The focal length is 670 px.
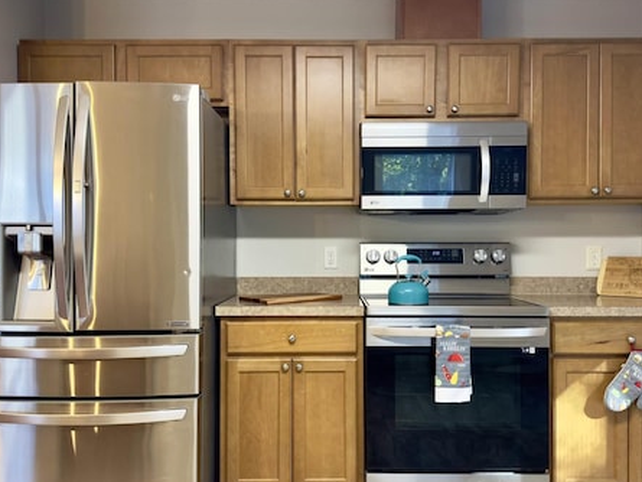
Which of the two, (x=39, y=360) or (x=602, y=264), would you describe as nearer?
(x=39, y=360)

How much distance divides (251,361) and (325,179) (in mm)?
891

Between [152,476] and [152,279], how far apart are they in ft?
2.39

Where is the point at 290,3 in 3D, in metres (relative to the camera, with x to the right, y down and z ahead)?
(-0.15, -1.20, 3.42)

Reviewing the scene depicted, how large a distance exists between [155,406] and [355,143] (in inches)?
56.5

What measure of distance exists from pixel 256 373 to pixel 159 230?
2.44 feet

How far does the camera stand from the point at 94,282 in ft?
8.00

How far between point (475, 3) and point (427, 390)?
5.83 feet

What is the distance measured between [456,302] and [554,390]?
0.55m

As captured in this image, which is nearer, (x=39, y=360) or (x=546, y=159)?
(x=39, y=360)

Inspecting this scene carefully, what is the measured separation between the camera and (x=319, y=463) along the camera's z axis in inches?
109

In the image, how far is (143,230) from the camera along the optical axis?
2.45m

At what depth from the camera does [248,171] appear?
10.1 ft

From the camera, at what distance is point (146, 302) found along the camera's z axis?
2468mm

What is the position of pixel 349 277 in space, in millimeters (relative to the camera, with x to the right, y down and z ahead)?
(146, 186, 3386)

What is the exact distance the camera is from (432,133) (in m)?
3.00

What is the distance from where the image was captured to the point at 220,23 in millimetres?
3419

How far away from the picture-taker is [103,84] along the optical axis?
242cm

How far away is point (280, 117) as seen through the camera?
10.1 ft

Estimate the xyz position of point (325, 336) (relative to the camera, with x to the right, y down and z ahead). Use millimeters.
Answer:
(19, 398, 2781)
